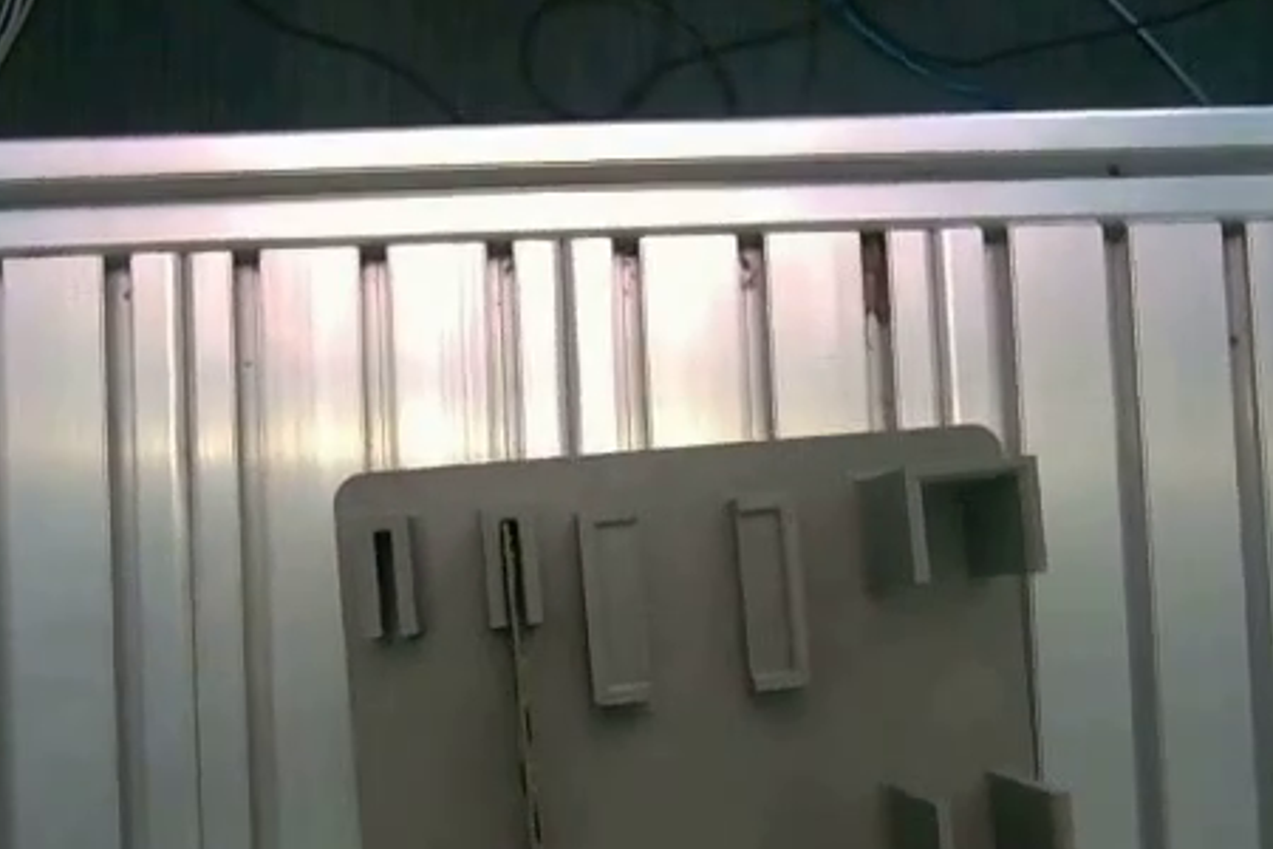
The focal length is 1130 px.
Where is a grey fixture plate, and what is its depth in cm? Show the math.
Location: (742, 686)
Opposite edges: (360, 790), (1031, 736)
Size in the image = √((1031 − 360)² + (790 − 736)²) = 673 px
Physical size ≈ 20.6 cm
Depth = focal length × physical size ÷ size in the image = 1130 × 20.6 ÷ 673 = 34.6 cm
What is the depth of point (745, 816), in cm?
34.0
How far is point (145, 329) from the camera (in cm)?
34.9
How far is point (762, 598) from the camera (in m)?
0.335
